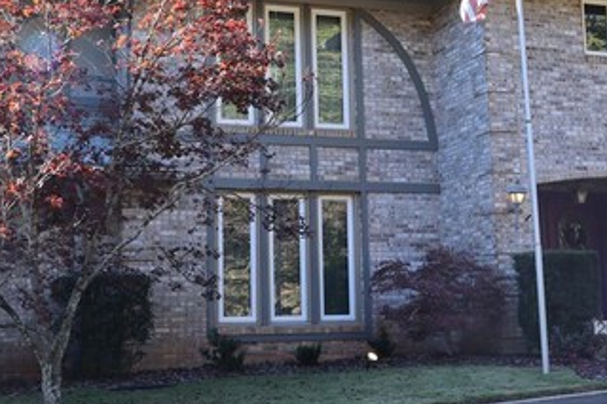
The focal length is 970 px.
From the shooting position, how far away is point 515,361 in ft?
45.6

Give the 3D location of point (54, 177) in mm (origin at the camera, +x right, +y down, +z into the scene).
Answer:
(-2598, -258, 10108)

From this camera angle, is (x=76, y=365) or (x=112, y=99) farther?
(x=76, y=365)

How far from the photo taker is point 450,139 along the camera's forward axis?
16227 millimetres

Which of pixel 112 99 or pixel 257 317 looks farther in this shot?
pixel 257 317

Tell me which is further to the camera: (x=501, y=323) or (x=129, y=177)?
(x=501, y=323)

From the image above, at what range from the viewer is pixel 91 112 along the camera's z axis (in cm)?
1127

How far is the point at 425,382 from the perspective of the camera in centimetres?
1159

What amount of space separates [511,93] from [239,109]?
5.97 m

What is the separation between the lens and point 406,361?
48.2 feet

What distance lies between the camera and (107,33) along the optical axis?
14486mm

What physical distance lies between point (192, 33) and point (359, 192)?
6.26 m

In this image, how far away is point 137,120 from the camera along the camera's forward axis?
1047 cm

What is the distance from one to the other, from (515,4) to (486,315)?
5.05 metres

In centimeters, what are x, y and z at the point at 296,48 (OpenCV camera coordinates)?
(-11, -254, 1595)

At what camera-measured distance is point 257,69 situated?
10.5 m

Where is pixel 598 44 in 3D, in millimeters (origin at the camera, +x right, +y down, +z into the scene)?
(5016, -2679, 16482)

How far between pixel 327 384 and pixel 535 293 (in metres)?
3.85

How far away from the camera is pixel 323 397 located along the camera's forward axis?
1096cm

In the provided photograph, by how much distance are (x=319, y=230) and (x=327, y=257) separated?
0.45 metres

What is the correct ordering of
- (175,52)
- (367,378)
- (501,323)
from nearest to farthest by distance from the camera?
(175,52)
(367,378)
(501,323)

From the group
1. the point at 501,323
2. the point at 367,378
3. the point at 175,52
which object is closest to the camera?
the point at 175,52

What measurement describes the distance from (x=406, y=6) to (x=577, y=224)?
528 cm
